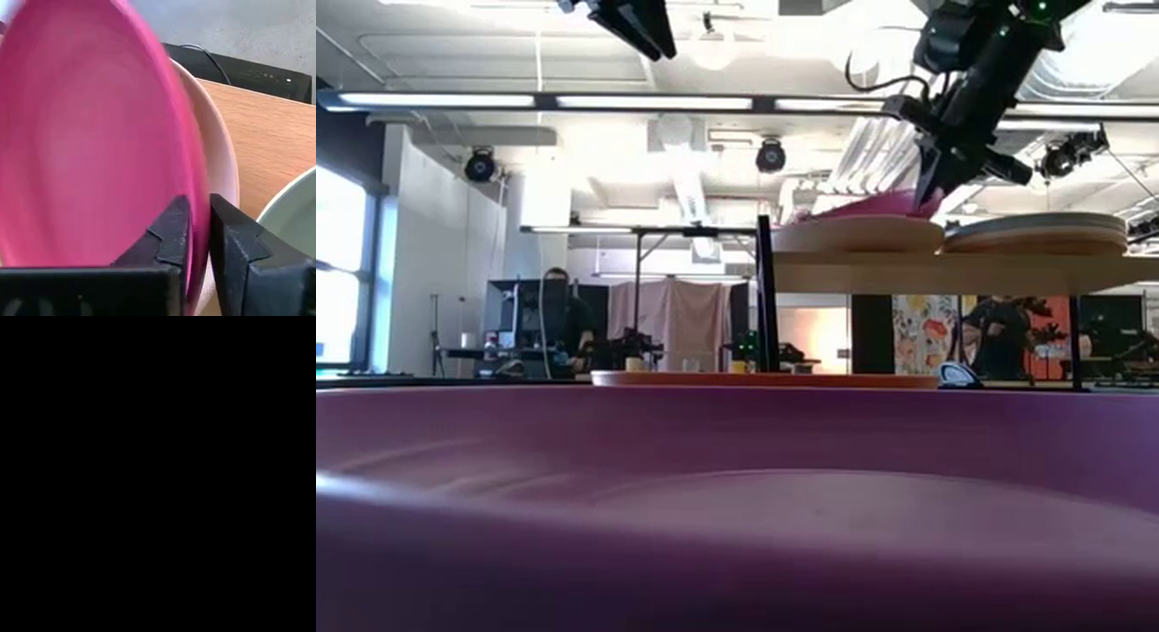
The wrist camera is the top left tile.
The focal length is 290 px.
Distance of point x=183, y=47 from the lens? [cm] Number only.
79.0
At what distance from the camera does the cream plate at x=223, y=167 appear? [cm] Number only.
14.8
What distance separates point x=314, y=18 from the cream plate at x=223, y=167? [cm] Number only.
132.0
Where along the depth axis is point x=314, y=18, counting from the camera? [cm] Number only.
115.2
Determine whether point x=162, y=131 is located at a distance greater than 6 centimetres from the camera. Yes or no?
Yes.
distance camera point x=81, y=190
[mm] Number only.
165
